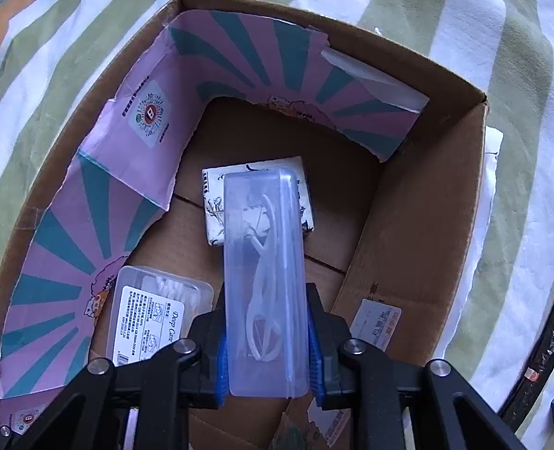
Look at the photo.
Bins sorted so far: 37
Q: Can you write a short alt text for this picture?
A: Gripper holding a clear case above an open cardboard box
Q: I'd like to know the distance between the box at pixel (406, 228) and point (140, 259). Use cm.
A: roughly 16.8 centimetres
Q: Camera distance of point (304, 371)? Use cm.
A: roughly 8.2 centimetres
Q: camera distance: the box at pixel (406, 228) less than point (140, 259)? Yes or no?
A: yes
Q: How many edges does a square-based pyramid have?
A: Eight edges
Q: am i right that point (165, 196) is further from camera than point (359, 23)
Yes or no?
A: no
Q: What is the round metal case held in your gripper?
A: What you're seeing in my gripper isn't round or metal; it's a long, translucent plastic case.
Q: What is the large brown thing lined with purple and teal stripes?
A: It's an open cardboard box with decorative paper stuck inside.
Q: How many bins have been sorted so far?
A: 37 bins
